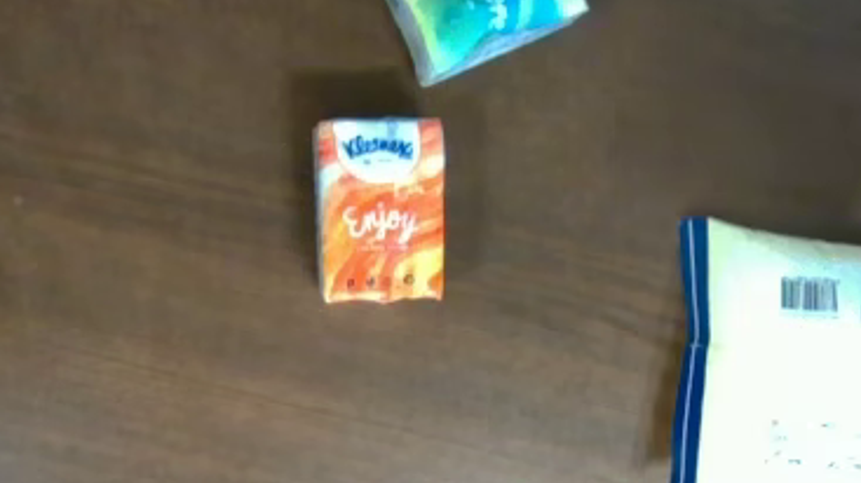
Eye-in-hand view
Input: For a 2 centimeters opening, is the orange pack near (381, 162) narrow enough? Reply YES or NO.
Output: NO
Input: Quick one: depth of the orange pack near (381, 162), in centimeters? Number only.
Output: 30.8
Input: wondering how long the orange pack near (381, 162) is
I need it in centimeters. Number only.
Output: 7.3
